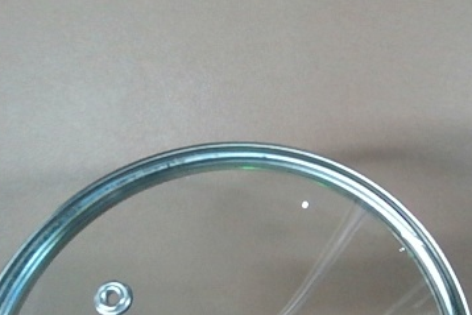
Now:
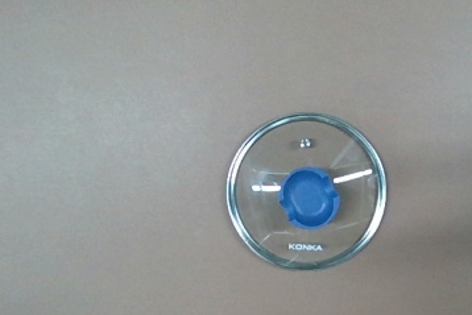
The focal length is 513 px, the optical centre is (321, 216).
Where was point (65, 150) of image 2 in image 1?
out of view
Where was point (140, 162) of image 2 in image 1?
out of view
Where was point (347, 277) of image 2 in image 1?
out of view
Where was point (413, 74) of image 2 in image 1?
out of view
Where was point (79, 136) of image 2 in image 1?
out of view
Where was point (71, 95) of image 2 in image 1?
out of view
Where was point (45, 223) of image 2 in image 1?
out of view
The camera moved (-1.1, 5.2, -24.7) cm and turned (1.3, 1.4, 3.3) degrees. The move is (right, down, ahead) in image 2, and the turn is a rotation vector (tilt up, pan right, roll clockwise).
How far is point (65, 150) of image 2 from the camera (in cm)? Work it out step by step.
Same point in image 1: out of view, so can't triangulate
Estimated depth ≈ 53.9 cm
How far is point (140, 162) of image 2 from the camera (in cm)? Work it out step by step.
Same point in image 1: out of view, so can't triangulate
Estimated depth ≈ 54.6 cm
